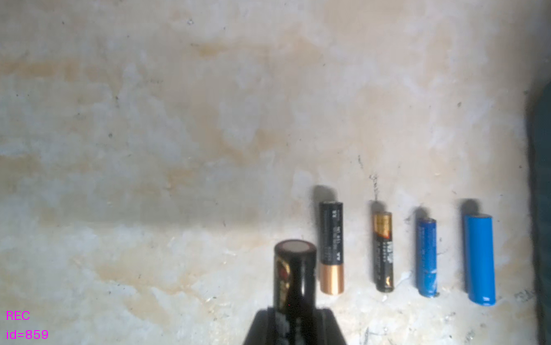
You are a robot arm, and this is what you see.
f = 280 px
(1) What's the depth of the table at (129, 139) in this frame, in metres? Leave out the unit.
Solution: 0.168
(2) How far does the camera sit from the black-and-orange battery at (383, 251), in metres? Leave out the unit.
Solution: 0.155
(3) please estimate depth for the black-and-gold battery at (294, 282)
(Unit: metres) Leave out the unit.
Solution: 0.081
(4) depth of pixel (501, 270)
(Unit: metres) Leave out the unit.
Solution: 0.161
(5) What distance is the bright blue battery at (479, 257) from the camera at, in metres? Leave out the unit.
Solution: 0.150
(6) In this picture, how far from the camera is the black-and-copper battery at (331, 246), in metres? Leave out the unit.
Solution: 0.152
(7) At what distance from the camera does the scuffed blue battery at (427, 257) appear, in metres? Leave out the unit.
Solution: 0.154
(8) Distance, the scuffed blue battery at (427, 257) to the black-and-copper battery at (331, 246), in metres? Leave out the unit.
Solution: 0.058
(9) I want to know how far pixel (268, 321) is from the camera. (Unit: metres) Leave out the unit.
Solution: 0.087
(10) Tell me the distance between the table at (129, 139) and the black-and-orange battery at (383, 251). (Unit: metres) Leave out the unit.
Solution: 0.158
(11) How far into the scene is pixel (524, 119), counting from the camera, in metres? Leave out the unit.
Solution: 0.158
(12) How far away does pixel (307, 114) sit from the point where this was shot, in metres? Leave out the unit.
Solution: 0.163
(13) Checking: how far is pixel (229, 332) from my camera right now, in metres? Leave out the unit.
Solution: 0.168
